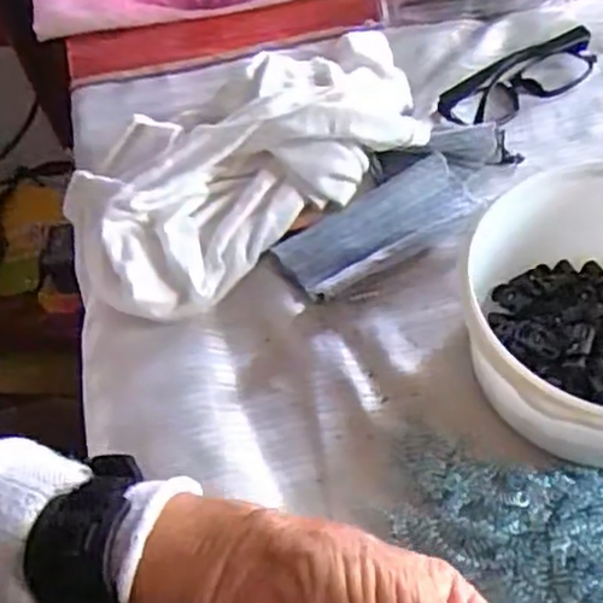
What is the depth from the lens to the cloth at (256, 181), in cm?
50.7
